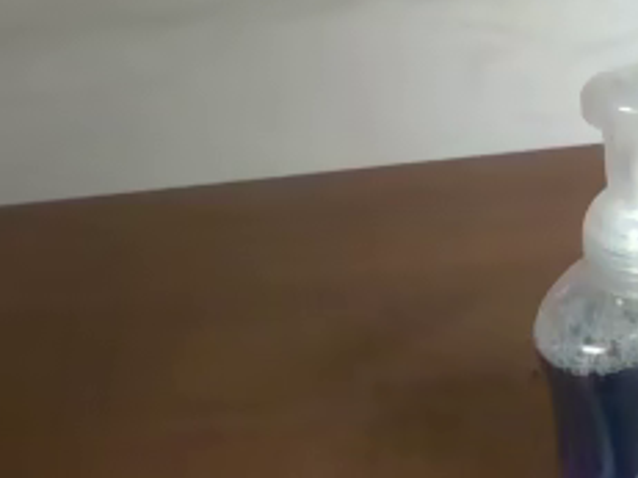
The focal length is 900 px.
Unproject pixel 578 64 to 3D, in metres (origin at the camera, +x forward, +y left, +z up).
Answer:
(0.584, -0.173, 0.117)

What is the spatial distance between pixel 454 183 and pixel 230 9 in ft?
0.618

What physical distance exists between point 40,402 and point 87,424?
39 mm

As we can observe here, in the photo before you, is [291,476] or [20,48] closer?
[291,476]

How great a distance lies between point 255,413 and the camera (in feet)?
1.404

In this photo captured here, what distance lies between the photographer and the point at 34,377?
0.507m

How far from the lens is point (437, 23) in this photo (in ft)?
1.955

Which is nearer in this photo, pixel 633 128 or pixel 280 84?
pixel 633 128

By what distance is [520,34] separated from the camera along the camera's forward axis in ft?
1.919

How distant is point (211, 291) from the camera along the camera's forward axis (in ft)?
1.791

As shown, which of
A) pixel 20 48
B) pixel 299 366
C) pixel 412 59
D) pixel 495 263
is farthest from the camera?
pixel 20 48

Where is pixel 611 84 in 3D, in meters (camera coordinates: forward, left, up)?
(0.236, -0.079, 0.043)

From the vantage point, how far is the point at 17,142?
72.4 centimetres

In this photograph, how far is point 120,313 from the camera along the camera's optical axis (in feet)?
1.799

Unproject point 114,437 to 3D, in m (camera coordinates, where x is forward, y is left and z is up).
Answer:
(0.439, 0.090, -0.091)

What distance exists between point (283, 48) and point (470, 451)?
0.356 m

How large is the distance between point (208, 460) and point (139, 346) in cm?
12.1

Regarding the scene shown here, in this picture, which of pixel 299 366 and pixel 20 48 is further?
pixel 20 48

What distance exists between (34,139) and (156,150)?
90mm

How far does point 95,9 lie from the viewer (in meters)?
0.655

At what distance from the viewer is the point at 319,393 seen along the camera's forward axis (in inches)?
16.85

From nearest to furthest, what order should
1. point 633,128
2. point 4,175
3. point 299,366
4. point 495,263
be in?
point 633,128 → point 299,366 → point 495,263 → point 4,175

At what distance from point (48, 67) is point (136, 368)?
0.938 ft
